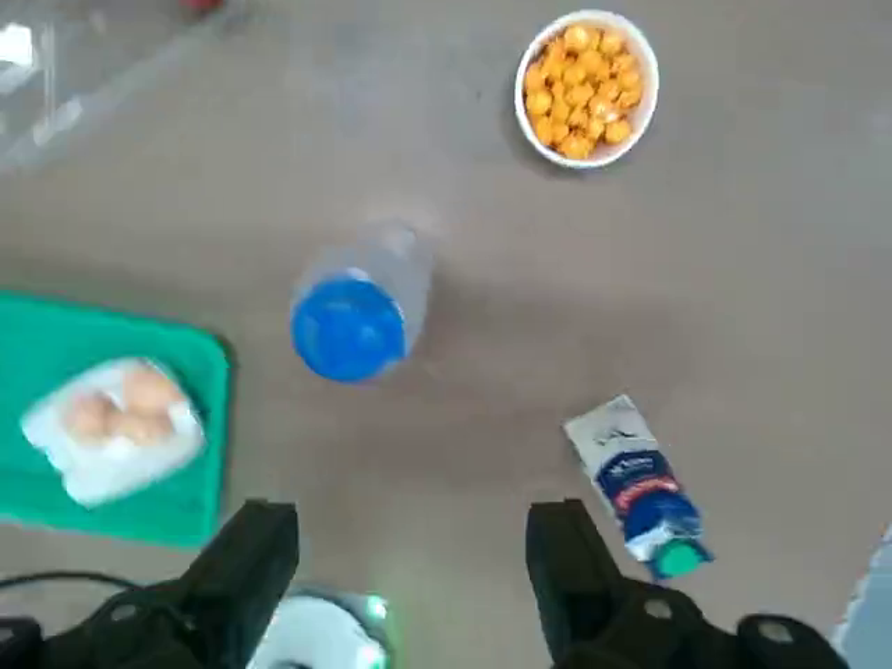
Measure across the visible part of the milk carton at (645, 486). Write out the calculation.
Physical size ~ 5.9 cm
Edge pixels: (609, 507), (672, 472)
Size in the image = sqrt((672 - 609)**2 + (507 - 472)**2) = 72 px
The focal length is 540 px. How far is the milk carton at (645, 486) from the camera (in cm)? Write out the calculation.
Depth = focal length * physical size / size in the image = 540 * 5.9 / 72 = 44.2 cm
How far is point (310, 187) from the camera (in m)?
0.523
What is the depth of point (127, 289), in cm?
55.4
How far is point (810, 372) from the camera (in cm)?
57.9
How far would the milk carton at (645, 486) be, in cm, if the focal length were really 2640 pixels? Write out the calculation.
Depth = focal length * physical size / size in the image = 2640 * 5.9 / 72 = 216.3 cm
